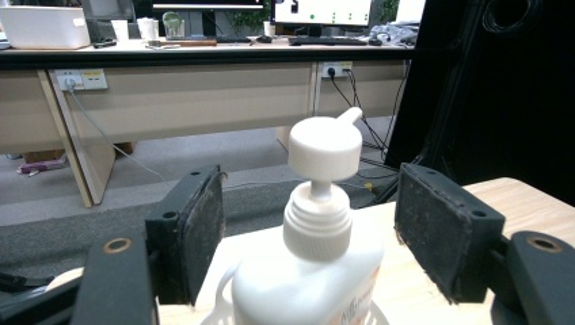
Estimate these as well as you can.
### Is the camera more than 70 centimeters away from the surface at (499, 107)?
Yes.

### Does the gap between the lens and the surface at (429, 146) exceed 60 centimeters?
Yes.

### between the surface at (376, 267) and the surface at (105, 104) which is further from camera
The surface at (105, 104).

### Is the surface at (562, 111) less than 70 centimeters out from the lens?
No.

